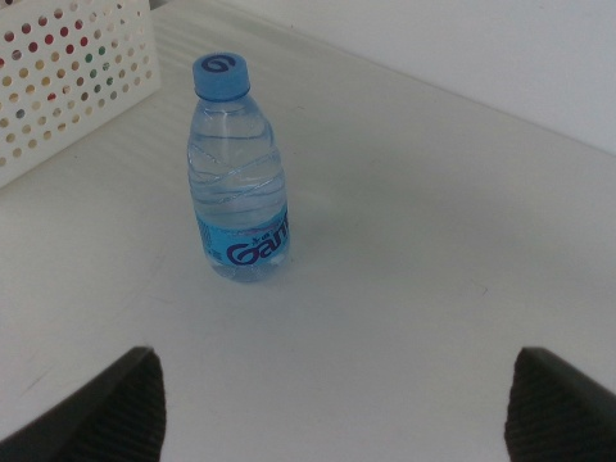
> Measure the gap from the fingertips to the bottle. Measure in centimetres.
The gap is 25.0 cm.
